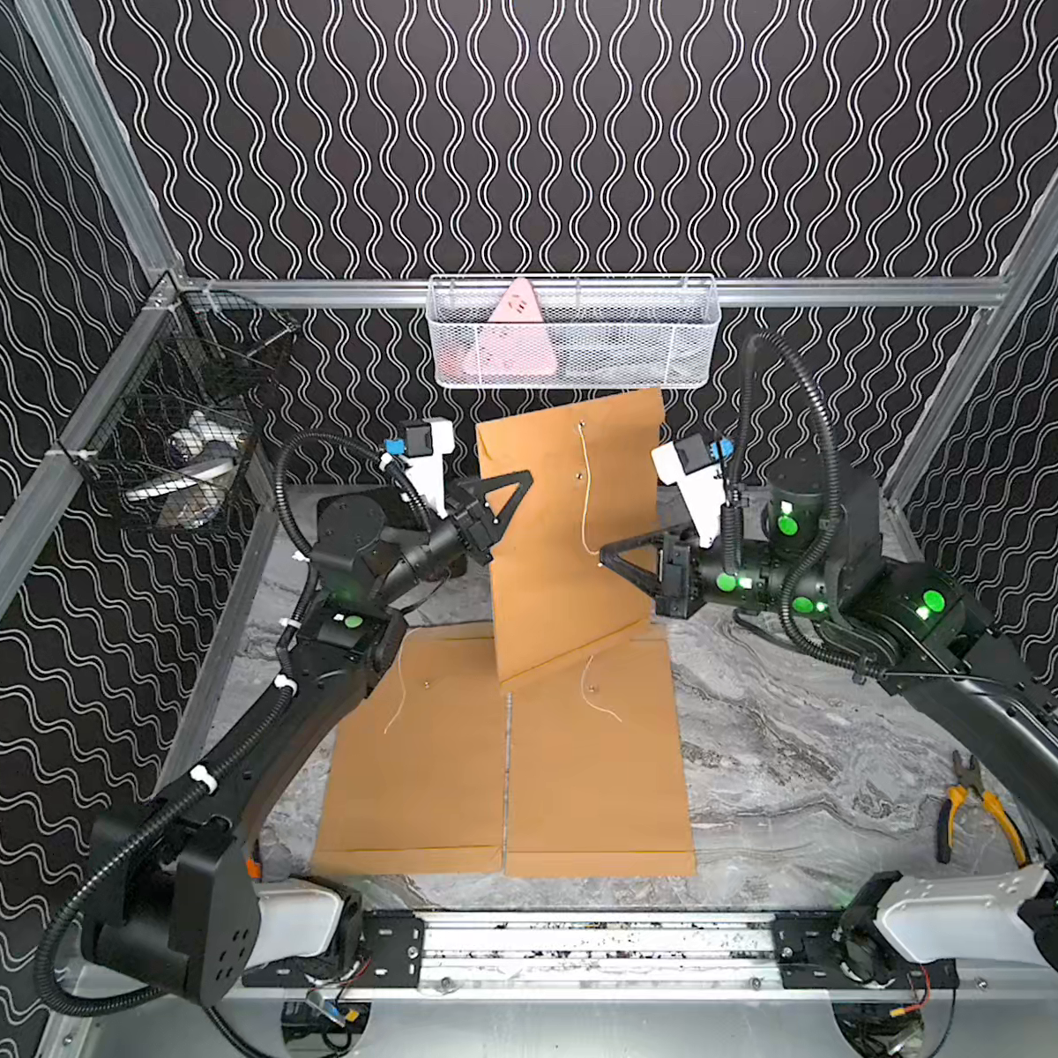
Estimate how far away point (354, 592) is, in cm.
57.8
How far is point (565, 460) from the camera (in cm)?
71.3
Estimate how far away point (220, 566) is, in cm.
110.6
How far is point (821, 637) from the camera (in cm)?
45.7
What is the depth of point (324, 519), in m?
0.561
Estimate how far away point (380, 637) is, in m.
0.590
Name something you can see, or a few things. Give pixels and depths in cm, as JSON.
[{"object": "white object in black basket", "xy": [203, 453], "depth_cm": 88.4}, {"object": "pink triangular board", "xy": [515, 341], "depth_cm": 88.0}, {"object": "white wire mesh basket", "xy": [669, 331], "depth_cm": 86.3}, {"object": "black wire mesh basket", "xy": [170, 444], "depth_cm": 85.2}]
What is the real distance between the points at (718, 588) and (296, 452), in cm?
93.8
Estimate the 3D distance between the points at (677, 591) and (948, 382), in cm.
83.3
